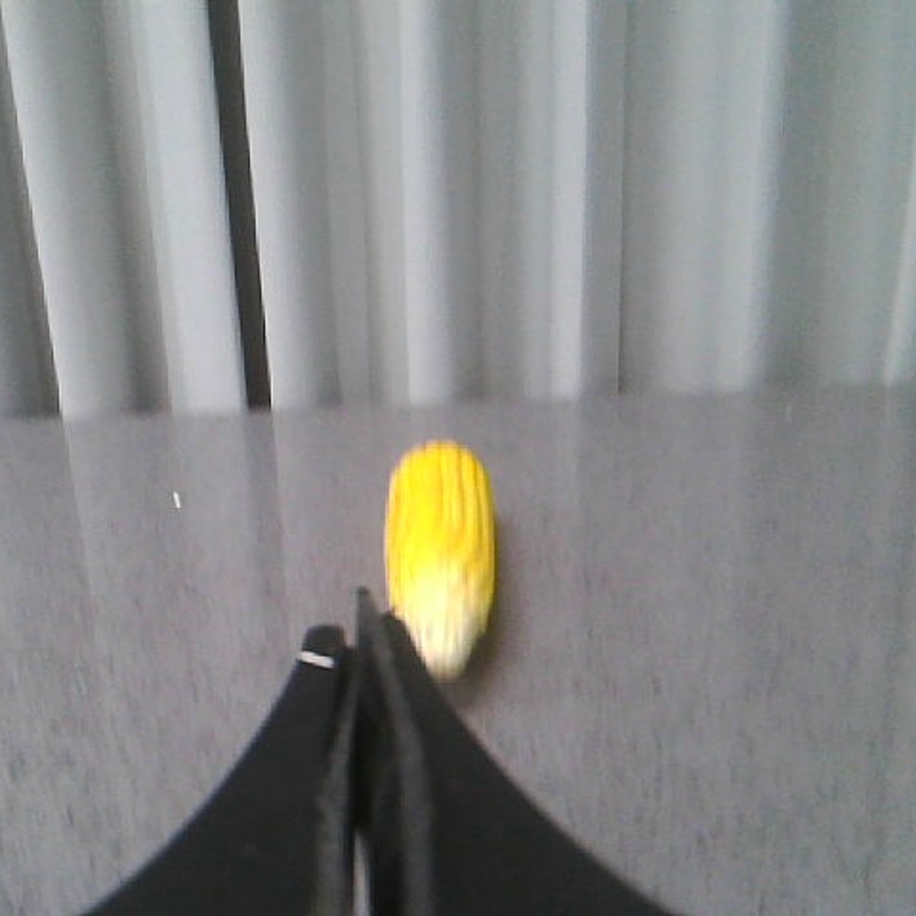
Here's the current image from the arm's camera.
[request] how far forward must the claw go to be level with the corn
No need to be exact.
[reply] 29 cm
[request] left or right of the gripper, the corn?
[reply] right
